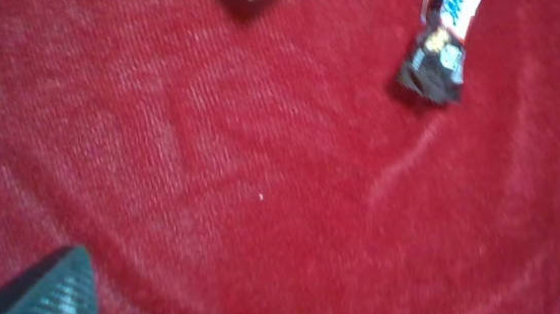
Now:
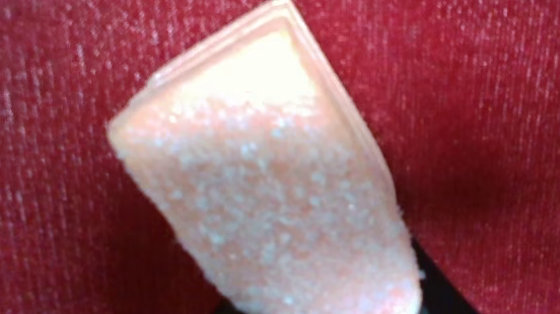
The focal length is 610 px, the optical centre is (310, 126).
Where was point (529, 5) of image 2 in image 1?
out of view
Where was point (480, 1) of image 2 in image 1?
out of view
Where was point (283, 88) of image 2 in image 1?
out of view
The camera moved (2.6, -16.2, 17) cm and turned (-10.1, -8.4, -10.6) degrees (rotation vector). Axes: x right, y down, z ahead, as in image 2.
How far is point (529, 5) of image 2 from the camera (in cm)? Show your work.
In image 1: out of view, so can't triangulate
Depth: about 10.9 cm
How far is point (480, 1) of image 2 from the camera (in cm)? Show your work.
In image 1: out of view, so can't triangulate
Depth: about 10.8 cm
